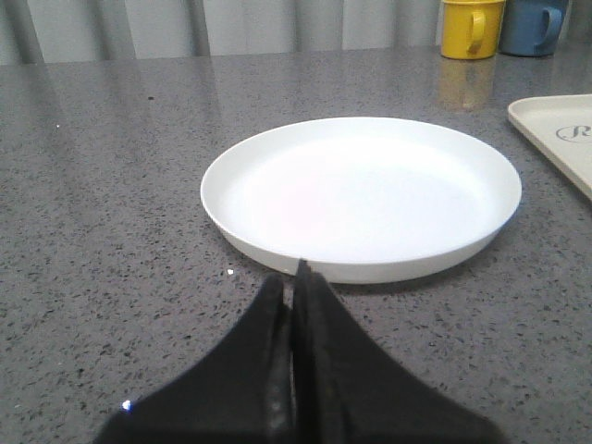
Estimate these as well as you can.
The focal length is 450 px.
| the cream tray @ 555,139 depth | 343 mm |
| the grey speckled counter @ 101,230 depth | 273 mm |
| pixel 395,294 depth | 208 mm |
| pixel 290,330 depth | 109 mm |
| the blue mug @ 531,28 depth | 550 mm |
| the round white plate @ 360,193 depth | 293 mm |
